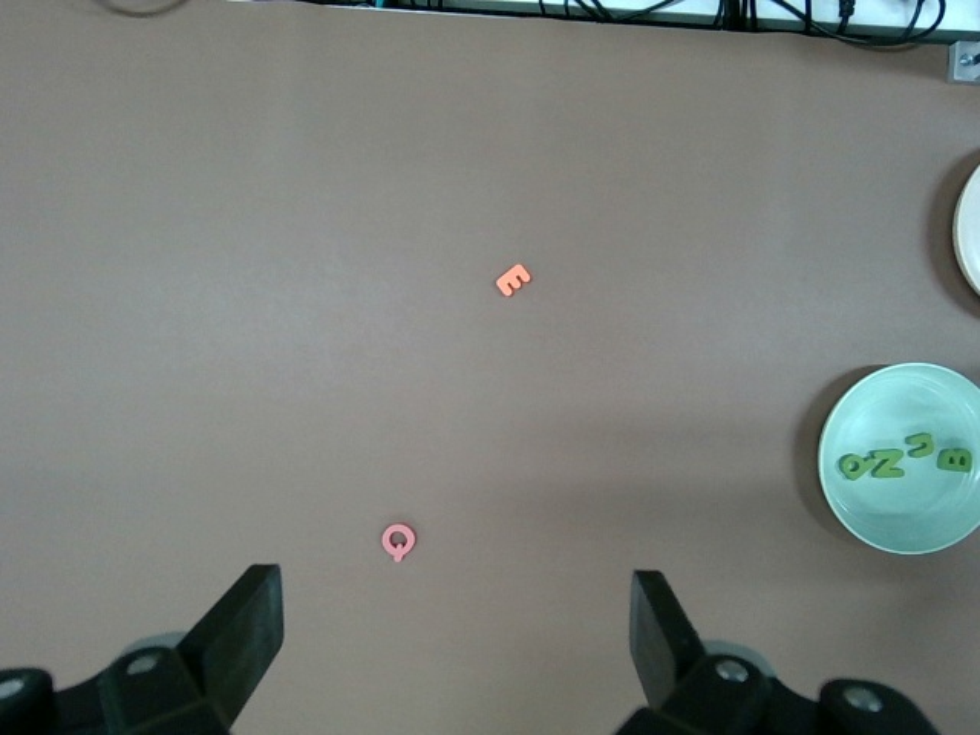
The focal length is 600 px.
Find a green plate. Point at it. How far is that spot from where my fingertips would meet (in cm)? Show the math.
Where the fingertips would meet: pixel (457, 598), depth ≈ 16.4 cm
Green plate: pixel (899, 440), depth ≈ 62.4 cm
Forward = object depth - fingertip depth = 62.4 - 16.4 = 46.0 cm
Right of the fingertips ≈ 44.0 cm
Down from the fingertips ≈ 0.8 cm
Straight-line distance = √(forward² + right² + down²) = √(46.0² + 44.0² + 0.8²) = 63.7 cm
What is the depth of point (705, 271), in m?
0.619
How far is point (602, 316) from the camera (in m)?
0.616
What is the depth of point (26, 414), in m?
0.597
